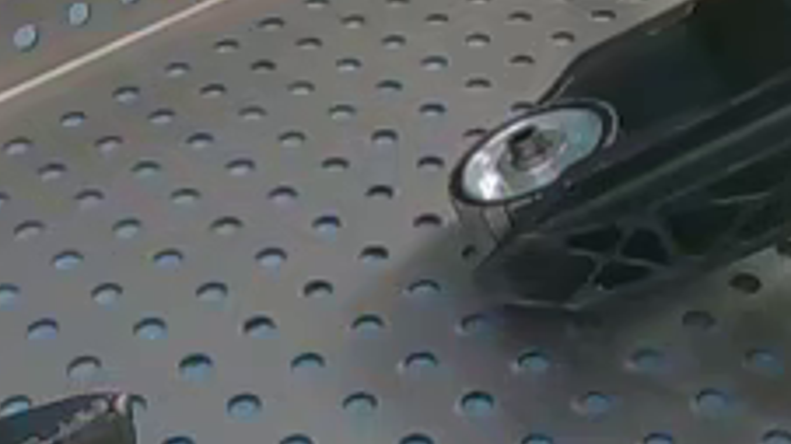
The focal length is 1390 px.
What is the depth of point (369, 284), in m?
0.27
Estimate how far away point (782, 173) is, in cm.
21.4
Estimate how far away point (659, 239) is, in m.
0.23
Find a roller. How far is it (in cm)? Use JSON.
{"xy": [537, 148], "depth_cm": 25.8}
